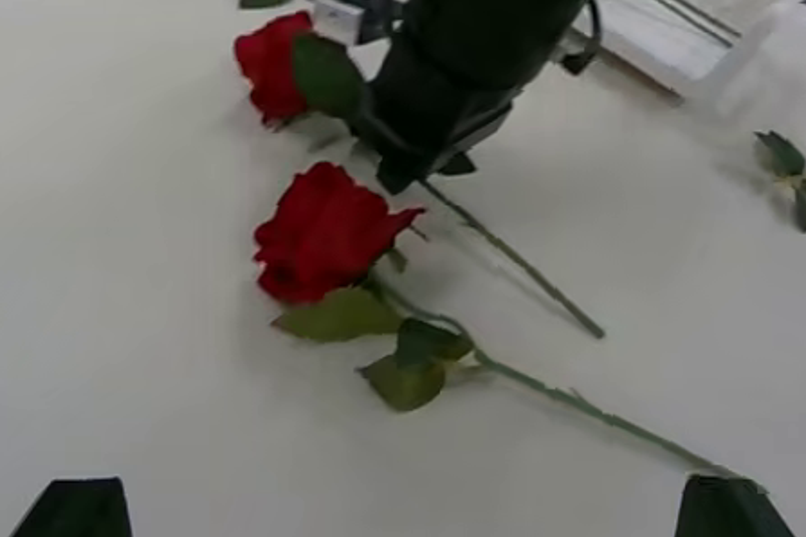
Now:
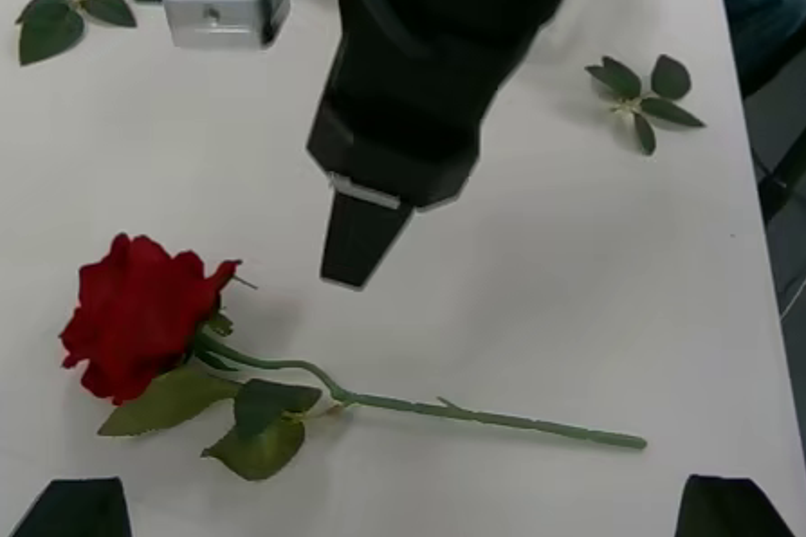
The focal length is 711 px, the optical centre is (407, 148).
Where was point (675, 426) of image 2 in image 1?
[798, 486]
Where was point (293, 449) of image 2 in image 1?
[432, 393]
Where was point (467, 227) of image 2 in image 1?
[617, 249]
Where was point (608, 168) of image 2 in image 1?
[761, 232]
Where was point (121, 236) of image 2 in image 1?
[325, 164]
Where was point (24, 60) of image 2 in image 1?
[242, 5]
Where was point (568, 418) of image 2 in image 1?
[692, 447]
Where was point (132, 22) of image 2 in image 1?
out of view
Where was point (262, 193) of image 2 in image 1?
hidden
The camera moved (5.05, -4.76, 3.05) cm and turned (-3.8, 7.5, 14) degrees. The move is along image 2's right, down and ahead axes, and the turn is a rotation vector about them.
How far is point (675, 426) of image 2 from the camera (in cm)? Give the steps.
In image 1: (798, 486)
Lens distortion: small
Without the rotation = (798, 486) rotated by (3.8, -7.5, -14) degrees = (735, 327)
Shift in y = 327 − 426 = -99 px
Pixels from centre = 327 − 148 = 179 px
Depth = (focal length × move down − pixels from centre × move ahead) / shift = (711 × (-4.76) − 179 × 3.05) / (-99) = (-3384.36 − 545.95) / (-99) = -3930.31 / (-99) = 39.7 cm
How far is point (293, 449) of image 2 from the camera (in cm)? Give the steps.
In image 1: (432, 393)
Lens distortion: small
Without the rotation = (432, 393) rotated by (3.8, -7.5, -14) degrees = (392, 340)
Shift in y = 340 − 449 = -109 px
Pixels from centre = 340 − 148 = 192 px
Depth = (focal length × move down − pixels from centre × move ahead) / shift = (711 × (-4.76) − 192 × 3.05) / (-109) = (-3384.36 − 585.6) / (-109) = -3969.96 / (-109) = 36.4 cm
